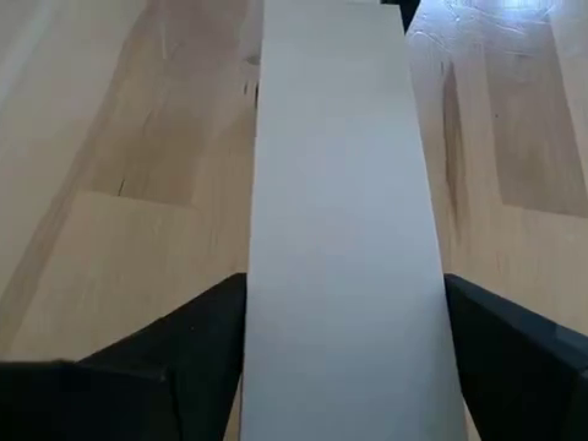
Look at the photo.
I'd like the distance from the camera to pixel (246,348).
Answer:
3.3 inches
Checking: how far is pixel (485,401) from my camera right now?
Answer:
3.0 inches
What's the distance to pixel (252,335) from the camera position?
Answer:
3.4 inches
Along the viewing direction, how far away is pixel (473,86)?
Answer:
8.3 inches
please estimate depth for pixel (1,186)
Answer:
6.4 inches
I want to know how far pixel (573,338) is from the camera.
Answer:
2.5 inches
depth of pixel (283,219)
Answer:
4.3 inches
